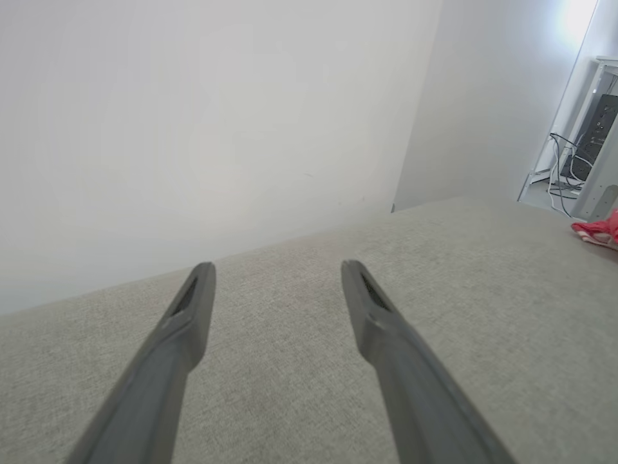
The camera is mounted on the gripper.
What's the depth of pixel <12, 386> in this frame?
169 millimeters

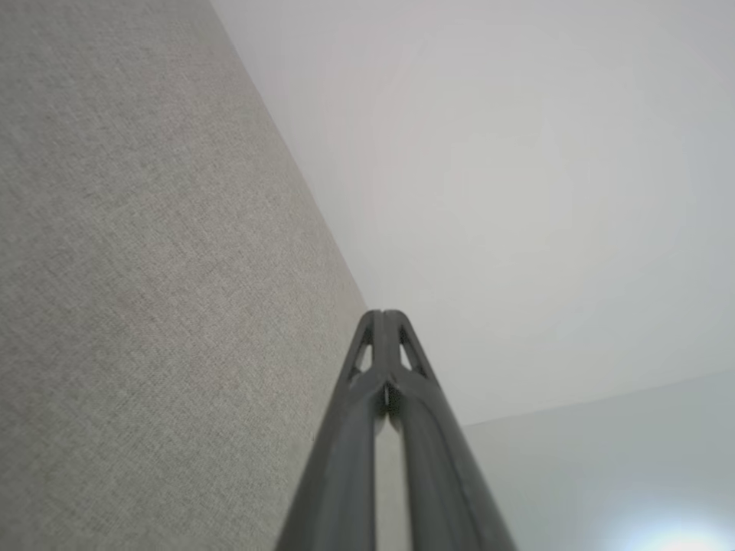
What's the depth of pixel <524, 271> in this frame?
652 millimeters

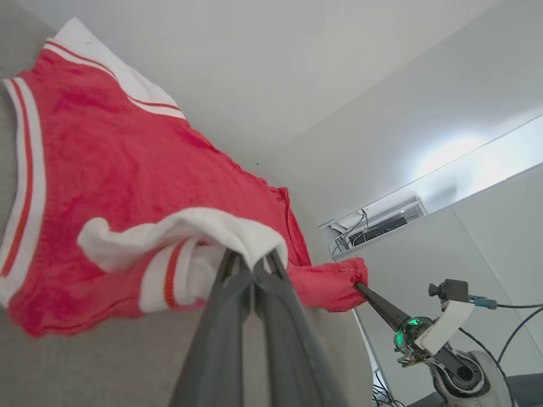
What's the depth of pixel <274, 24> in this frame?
486 millimeters

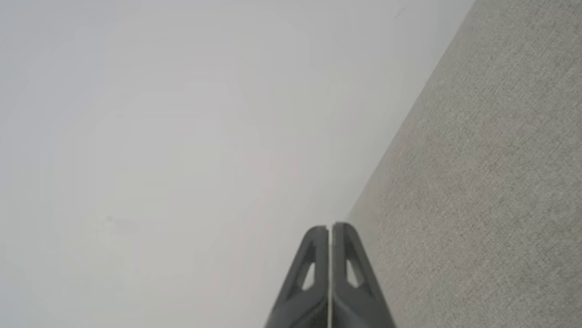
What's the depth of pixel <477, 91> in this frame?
280 millimeters

